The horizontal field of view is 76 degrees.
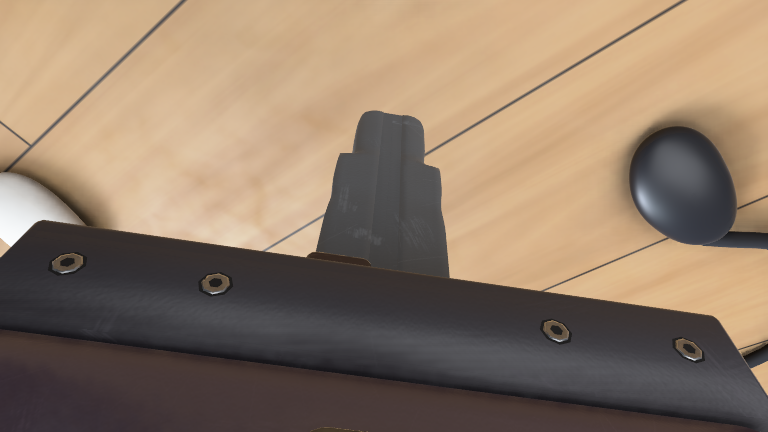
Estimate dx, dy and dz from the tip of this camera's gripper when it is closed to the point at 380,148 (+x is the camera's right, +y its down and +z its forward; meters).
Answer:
(-0.002, 0.006, -0.025)

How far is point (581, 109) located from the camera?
0.27m

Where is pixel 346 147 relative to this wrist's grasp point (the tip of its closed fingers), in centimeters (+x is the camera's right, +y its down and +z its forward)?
(-2.3, -1.5, 12.6)

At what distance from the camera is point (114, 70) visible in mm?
266

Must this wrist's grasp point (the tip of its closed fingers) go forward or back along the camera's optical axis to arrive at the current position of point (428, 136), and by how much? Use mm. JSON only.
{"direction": "forward", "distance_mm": 120}

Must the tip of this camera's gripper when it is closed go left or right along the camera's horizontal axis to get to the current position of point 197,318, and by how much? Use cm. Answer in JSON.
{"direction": "left", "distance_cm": 2.6}

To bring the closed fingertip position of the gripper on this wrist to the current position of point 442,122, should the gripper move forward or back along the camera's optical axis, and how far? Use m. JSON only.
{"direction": "forward", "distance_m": 0.114}

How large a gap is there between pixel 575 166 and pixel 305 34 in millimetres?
168

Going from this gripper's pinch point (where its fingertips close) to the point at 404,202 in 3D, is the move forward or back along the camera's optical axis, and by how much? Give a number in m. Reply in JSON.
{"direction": "back", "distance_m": 0.045}

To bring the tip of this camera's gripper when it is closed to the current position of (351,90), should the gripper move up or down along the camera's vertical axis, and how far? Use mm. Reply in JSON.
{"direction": "up", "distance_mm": 43}

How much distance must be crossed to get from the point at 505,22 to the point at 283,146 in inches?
5.45

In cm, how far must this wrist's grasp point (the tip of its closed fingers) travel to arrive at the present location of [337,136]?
12.7

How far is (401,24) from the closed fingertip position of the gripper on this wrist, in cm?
10.9

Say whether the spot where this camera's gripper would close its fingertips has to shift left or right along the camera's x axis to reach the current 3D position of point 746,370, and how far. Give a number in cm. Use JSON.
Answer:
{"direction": "right", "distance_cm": 5.2}

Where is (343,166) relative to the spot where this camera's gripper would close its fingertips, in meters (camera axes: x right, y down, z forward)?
(-0.012, 0.012, -0.037)

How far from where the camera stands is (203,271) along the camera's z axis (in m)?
0.07

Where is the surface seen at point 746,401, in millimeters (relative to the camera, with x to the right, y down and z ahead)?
(50, 26, 69)

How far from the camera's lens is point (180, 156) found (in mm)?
297

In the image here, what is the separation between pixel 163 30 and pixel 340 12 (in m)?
0.09

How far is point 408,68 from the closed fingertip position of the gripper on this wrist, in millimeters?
110
